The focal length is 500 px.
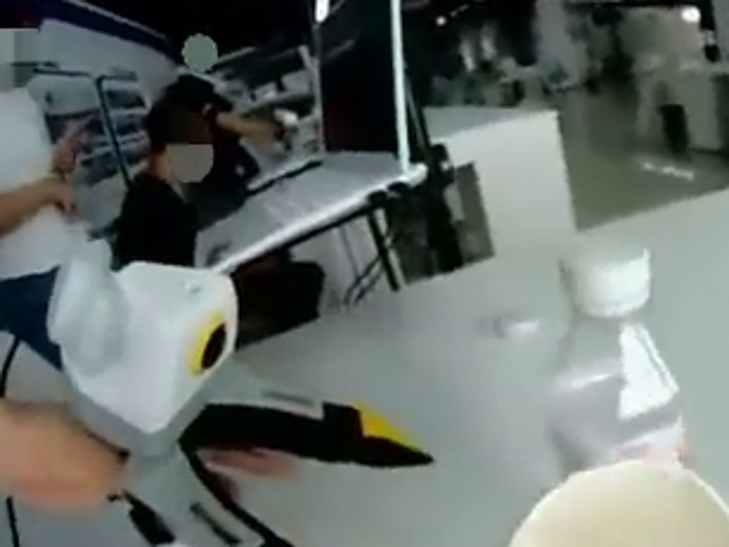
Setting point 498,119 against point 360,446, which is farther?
point 498,119

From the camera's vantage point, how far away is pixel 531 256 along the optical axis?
2.011 ft

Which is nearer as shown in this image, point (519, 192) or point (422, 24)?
point (519, 192)

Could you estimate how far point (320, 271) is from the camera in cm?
182.3

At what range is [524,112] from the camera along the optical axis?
6.883ft

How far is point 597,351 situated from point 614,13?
5.305 meters

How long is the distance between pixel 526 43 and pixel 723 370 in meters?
5.016

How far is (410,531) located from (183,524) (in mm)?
163

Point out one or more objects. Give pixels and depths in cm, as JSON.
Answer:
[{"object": "bottle", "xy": [609, 394], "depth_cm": 15.9}]

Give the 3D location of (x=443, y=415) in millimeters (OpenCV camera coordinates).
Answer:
(61, 112, 381)

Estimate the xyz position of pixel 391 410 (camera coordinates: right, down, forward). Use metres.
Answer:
(0.021, 0.115, 0.411)

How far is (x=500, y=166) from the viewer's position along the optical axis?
1.972 metres

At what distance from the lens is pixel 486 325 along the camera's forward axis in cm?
49.0

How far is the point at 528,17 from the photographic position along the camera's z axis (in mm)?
4414

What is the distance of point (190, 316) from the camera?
7.44 inches

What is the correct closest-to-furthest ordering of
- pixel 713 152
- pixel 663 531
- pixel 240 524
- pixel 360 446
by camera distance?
pixel 663 531 < pixel 240 524 < pixel 360 446 < pixel 713 152

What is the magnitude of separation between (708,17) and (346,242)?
4.668 m

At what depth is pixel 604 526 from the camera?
102mm
